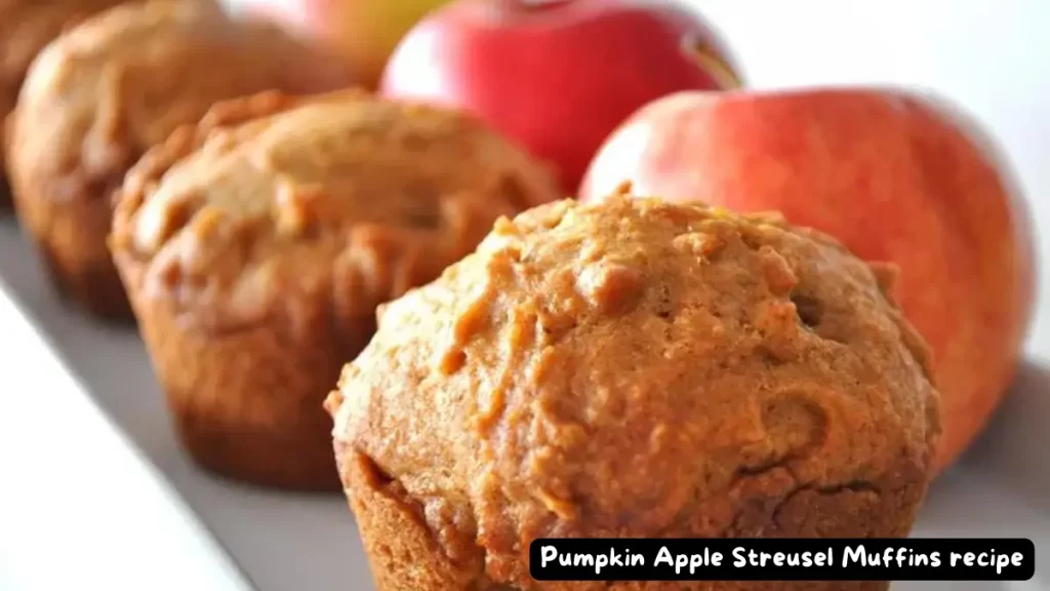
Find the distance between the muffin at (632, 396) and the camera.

About 21.2 centimeters from the camera.

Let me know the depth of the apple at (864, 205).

Maybe 27.9 centimeters.

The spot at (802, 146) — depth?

Roughly 28.1 centimeters.

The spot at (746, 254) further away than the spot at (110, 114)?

no

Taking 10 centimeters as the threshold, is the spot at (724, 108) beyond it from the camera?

yes

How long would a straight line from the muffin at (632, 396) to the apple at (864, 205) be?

8.3 centimeters

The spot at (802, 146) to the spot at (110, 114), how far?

The distance is about 12.5 centimeters.

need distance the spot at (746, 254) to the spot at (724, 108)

That's roughly 6.7 centimeters.

